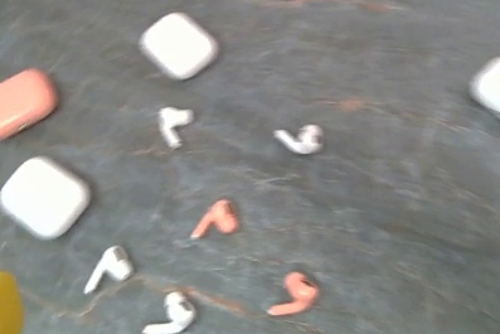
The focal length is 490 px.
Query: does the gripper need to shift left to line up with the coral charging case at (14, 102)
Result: yes
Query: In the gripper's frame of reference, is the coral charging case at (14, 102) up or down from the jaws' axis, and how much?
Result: Go 8.9 cm down.
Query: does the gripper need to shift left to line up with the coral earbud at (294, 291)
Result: no
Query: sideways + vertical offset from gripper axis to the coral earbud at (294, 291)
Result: Move the gripper 1.8 cm right and 16.0 cm down.
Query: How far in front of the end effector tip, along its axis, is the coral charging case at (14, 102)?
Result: 27.5 cm from the fingertips.
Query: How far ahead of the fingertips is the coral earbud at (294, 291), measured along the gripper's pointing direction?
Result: 15.4 cm in the pointing direction.
